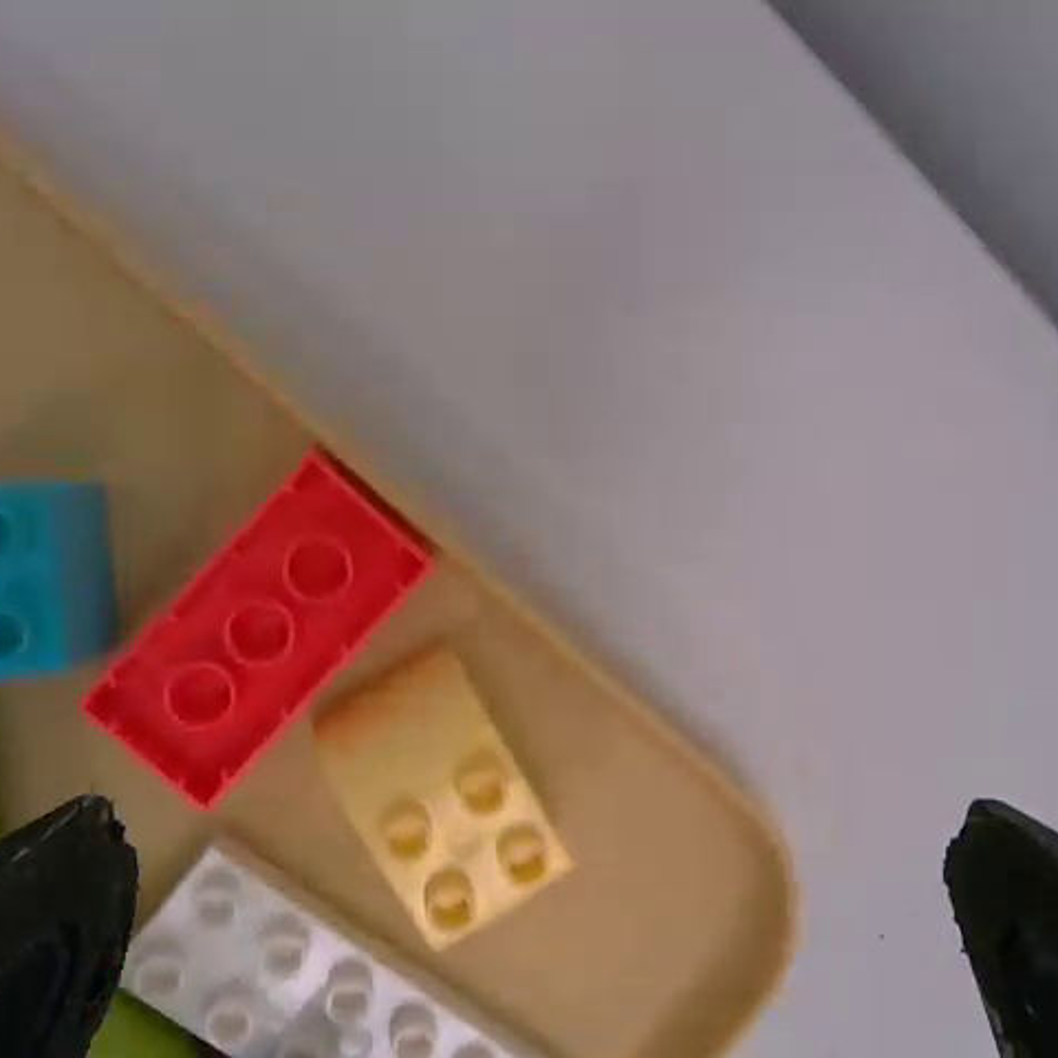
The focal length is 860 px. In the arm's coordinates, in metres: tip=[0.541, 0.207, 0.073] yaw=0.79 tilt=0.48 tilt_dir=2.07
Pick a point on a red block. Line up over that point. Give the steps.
Red block: pixel (261, 629)
Going straight down, the gripper lands at: (478, 711)
Offset right in the image ≈ -0.042 m
Offset up in the image ≈ 0.017 m
Image right, in the arm's axes = (cos(yaw), sin(yaw)) = (cos(0.79), sin(0.79)) = (0.704, 0.710)
Image up, in the arm's axes = (-sin(yaw), cos(yaw)) = (-0.710, 0.704)
Move = offset right × image right + offset up × image up = -0.042 × (0.704, 0.710) + 0.017 × (-0.710, 0.704) = (-0.042, -0.018) m
Target = tip + move = (0.541, 0.207) + (-0.042, -0.018) = (0.499, 0.189) m
Distance to move = √((-0.042)² + (-0.018)²) = 0.046 m
Lined up already (within 0.02 m)? 0.046 ≥ 0.02, so no
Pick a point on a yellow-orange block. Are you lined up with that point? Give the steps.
Yellow-orange block: pixel (444, 801)
Going straight down, the gripper lands at: (478, 711)
Offset right in the image ≈ -0.007 m
Offset up in the image ≈ -0.018 m
Image right, in the arm's axes = (cos(yaw), sin(yaw)) = (cos(0.79), sin(0.79)) = (0.704, 0.710)
Image up, in the arm's axes = (-sin(yaw), cos(yaw)) = (-0.710, 0.704)
Move = offset right × image right + offset up × image up = -0.007 × (0.704, 0.710) + (-0.018) × (-0.710, 0.704) = (0.008, -0.018) m
Target = tip + move = (0.541, 0.207) + (0.008, -0.018) = (0.549, 0.189) m
Distance to move = √(0.008² + (-0.018)²) = 0.01970 m
Lined up (within 0.02 m)? 0.01970 < 0.02, so yes
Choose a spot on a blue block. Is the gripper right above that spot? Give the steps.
Blue block: pixel (14, 578)
Going straight down, the gripper lands at: (478, 711)
Offset right in the image ≈ -0.080 m
Offset up in the image ≈ 0.028 m
Image right, in the arm's axes = (cos(yaw), sin(yaw)) = (cos(0.79), sin(0.79)) = (0.704, 0.710)
Image up, in the arm's axes = (-sin(yaw), cos(yaw)) = (-0.710, 0.704)
Move = offset right × image right + offset up × image up = -0.080 × (0.704, 0.710) + 0.028 × (-0.710, 0.704) = (-0.076, -0.037) m
Target = tip + move = (0.541, 0.207) + (-0.076, -0.037) = (0.465, 0.170) m
Distance to move = √((-0.076)² + (-0.037)²) = 0.085 m
Lined up (within 0.02 m)? 0.085 ≥ 0.02, so no
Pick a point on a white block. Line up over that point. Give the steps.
White block: pixel (305, 970)
Going straight down, the gripper lands at: (478, 711)
Offset right in the image ≈ -0.035 m
Offset up in the image ≈ -0.053 m
Image right, in the arm's axes = (cos(yaw), sin(yaw)) = (cos(0.79), sin(0.79)) = (0.704, 0.710)
Image up, in the arm's axes = (-sin(yaw), cos(yaw)) = (-0.710, 0.704)
Move = offset right × image right + offset up × image up = -0.035 × (0.704, 0.710) + (-0.053) × (-0.710, 0.704) = (0.013, -0.062) m
Target = tip + move = (0.541, 0.207) + (0.013, -0.062) = (0.554, 0.145) m
Distance to move = √(0.013² + (-0.062)²) = 0.063 m
Lined up already (within 0.02 m)? 0.063 ≥ 0.02, so no
